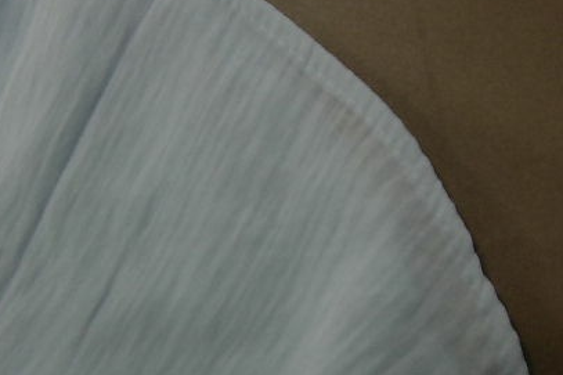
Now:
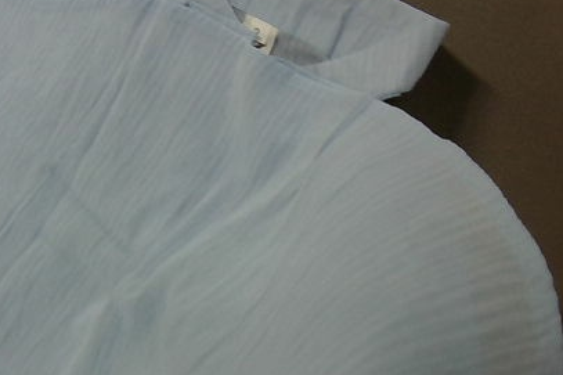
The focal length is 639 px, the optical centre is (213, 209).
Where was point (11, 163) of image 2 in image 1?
out of view
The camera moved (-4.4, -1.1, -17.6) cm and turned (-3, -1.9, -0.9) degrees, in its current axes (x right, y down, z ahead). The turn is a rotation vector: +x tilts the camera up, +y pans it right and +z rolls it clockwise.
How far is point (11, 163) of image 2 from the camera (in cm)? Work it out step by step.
In image 1: out of view, so can't triangulate
Depth by eye ≈ 43.5 cm
